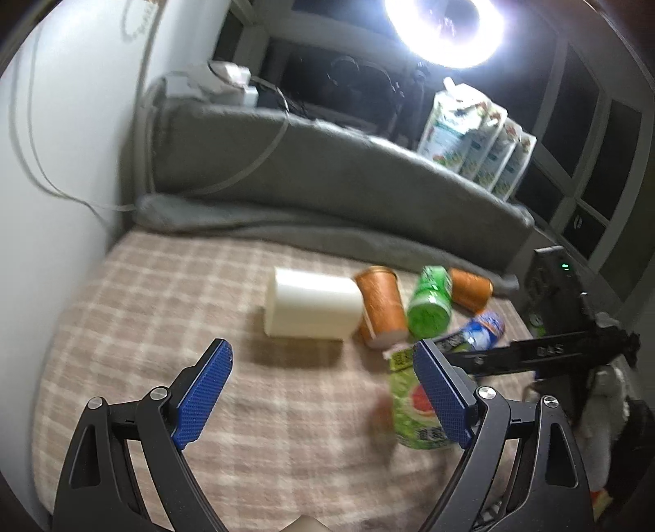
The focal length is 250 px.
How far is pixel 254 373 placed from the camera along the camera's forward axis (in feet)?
0.750

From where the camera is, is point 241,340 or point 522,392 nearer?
point 241,340

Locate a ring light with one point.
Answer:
[446, 28]

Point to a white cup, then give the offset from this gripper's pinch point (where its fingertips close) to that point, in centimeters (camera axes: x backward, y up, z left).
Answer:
[311,302], offset (-11.4, 0.5, 1.1)

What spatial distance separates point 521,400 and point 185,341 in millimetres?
490

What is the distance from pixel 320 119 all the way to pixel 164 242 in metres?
0.320

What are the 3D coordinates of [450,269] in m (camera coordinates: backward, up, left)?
(-0.464, 0.007, -0.256)

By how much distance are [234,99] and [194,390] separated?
0.408 meters

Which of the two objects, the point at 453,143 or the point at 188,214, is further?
the point at 453,143

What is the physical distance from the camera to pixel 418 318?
1.061ft

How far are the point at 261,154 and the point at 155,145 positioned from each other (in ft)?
0.609

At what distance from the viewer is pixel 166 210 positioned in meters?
0.333

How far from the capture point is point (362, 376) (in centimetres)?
26.6

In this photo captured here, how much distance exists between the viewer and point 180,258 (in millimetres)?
317

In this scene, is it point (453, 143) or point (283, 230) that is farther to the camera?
point (453, 143)

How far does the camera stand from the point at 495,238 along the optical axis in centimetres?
48.5

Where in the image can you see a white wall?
(62, 163)

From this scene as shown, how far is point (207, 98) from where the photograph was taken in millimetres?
321

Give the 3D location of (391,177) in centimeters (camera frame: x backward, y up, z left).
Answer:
(-39.6, 16.1, -11.6)

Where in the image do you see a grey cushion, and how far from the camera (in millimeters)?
(327, 172), 386 millimeters

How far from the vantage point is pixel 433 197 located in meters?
0.421
